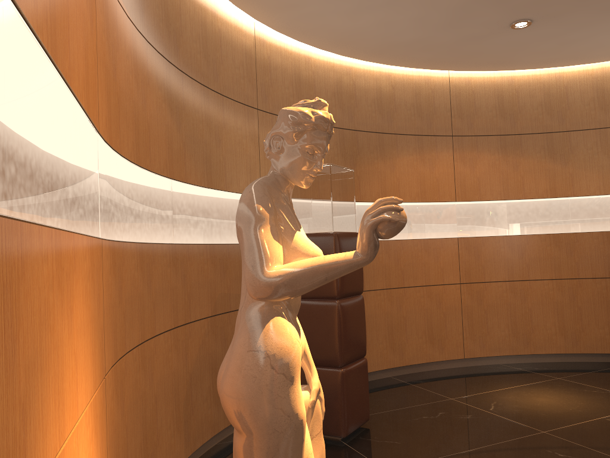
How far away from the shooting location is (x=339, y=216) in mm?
3929

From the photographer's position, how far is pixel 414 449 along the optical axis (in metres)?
3.58

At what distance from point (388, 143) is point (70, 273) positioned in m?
4.68

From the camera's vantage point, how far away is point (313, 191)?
3.93 meters

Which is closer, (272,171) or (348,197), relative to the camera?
(272,171)

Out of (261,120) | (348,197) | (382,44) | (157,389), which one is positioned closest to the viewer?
(157,389)

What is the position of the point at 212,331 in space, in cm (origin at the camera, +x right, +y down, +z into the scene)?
(-66, 73, 376)

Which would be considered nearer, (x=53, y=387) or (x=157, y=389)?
(x=53, y=387)

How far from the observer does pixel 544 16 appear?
15.1 feet

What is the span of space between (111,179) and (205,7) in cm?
217

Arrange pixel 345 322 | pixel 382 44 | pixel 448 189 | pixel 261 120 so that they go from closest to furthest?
1. pixel 345 322
2. pixel 261 120
3. pixel 382 44
4. pixel 448 189

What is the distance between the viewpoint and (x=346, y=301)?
12.8 feet

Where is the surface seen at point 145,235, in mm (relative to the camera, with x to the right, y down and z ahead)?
(-860, 34, 2840)

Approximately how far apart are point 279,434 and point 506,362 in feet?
17.4

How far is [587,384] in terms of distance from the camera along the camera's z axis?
5.00 meters

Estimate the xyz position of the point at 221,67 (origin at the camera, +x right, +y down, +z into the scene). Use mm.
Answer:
(-647, -1246, 4085)

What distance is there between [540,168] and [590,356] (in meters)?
2.18

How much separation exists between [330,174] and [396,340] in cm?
248

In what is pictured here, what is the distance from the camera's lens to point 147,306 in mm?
2814

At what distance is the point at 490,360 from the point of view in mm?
5974

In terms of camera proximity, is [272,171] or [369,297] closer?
[272,171]

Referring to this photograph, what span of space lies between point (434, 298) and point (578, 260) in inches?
66.5

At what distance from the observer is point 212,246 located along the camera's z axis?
12.6 feet
